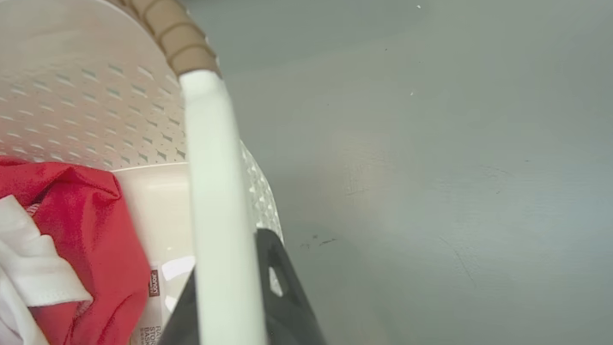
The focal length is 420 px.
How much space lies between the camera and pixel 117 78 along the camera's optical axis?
181 mm

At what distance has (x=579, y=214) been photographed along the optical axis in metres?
0.27

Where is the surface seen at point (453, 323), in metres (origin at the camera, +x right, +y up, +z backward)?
(0.091, -0.094, -0.266)

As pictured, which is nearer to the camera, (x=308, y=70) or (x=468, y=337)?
(x=468, y=337)

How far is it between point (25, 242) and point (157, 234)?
0.07m

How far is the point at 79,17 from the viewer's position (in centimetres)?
14.8

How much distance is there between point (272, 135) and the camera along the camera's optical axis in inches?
12.47

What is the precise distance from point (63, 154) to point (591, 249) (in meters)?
0.31

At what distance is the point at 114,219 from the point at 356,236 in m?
0.15

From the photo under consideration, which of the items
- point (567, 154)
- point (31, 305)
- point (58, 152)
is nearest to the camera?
point (31, 305)

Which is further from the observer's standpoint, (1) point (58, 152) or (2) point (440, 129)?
(2) point (440, 129)

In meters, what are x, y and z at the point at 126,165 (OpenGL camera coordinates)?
(-0.106, 0.005, -0.246)

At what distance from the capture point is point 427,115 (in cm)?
29.7

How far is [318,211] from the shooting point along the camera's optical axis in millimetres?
298

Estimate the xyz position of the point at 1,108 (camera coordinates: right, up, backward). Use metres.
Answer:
(-0.149, 0.032, -0.200)

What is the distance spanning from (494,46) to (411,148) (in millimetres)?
82

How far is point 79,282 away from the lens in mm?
215

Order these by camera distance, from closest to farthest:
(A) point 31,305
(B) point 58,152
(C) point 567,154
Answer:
1. (A) point 31,305
2. (B) point 58,152
3. (C) point 567,154

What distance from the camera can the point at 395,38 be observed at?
0.31m

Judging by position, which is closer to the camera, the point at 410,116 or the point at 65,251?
the point at 65,251

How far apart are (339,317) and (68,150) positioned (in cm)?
19.6

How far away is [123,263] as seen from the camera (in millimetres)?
236
